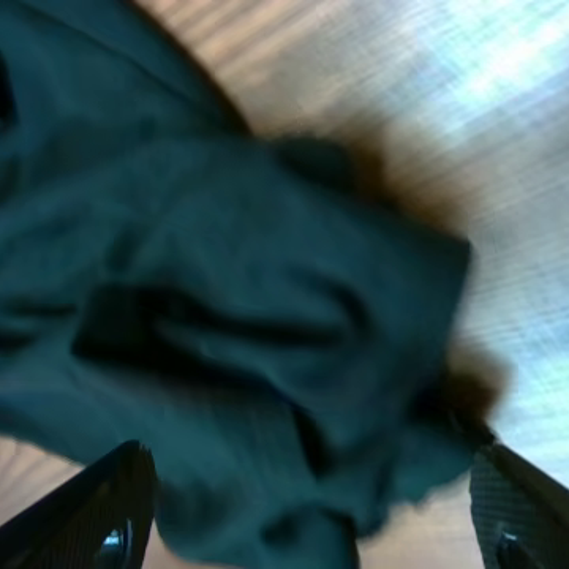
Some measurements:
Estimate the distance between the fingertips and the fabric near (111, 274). The fabric near (111, 274) is 6.1 in away.
